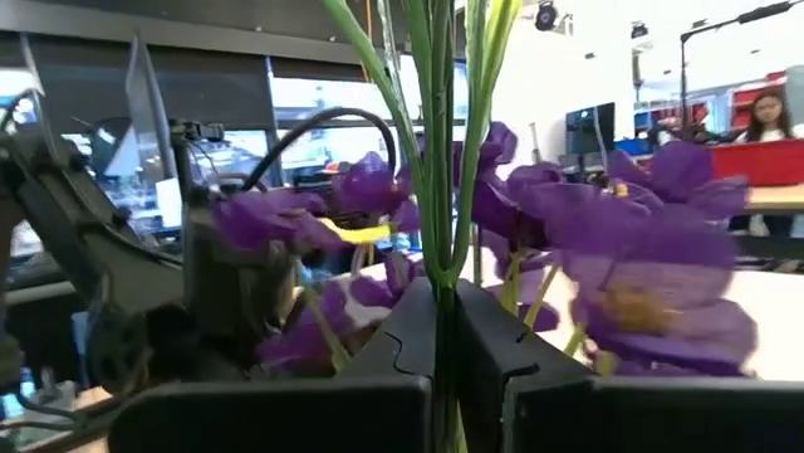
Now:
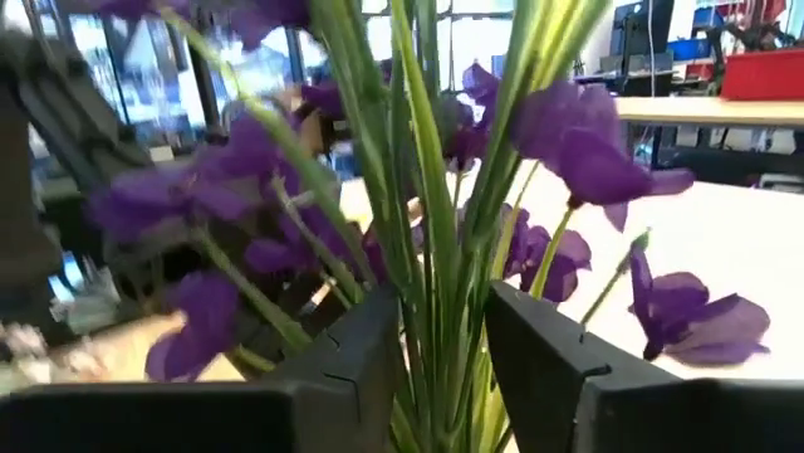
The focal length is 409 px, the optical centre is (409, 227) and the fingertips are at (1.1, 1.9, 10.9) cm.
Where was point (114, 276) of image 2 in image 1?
[85, 372]
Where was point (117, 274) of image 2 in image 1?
[98, 358]
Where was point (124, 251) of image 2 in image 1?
[107, 327]
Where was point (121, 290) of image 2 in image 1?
[99, 373]
